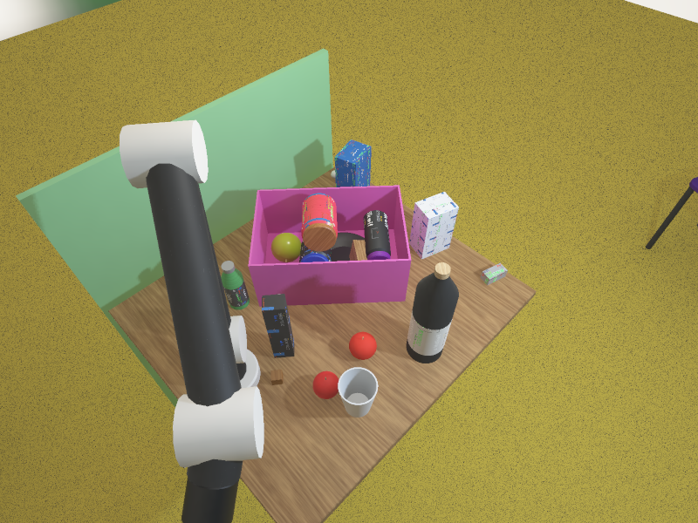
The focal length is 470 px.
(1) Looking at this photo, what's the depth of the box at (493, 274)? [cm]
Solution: 126 centimetres
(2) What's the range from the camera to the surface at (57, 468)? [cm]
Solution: 185 centimetres
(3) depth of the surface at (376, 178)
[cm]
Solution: 291 centimetres
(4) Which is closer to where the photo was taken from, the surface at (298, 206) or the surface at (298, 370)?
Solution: the surface at (298, 370)
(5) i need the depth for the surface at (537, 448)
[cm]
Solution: 189 centimetres
